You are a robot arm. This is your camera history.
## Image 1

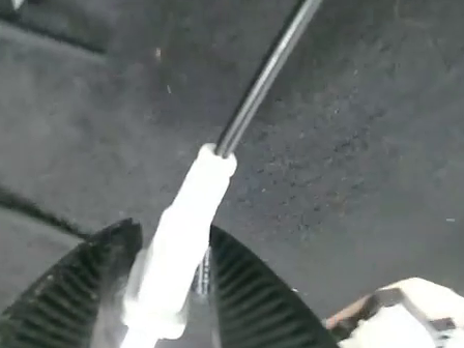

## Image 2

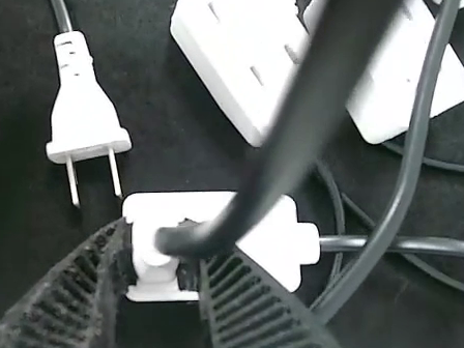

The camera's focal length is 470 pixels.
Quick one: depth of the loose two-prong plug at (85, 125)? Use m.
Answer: That's 0.124 m.
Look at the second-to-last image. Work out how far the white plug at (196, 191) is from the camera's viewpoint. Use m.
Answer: 0.115 m or so.
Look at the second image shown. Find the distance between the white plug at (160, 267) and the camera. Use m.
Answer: About 0.117 m from the camera.
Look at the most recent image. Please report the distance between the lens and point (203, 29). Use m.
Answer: Depth: 0.125 m.
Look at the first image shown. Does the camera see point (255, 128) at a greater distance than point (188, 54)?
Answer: Yes
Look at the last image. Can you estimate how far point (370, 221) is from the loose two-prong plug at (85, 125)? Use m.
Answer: About 0.088 m, straight-line.
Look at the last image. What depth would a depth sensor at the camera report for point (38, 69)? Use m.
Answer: Somewhere near 0.132 m.
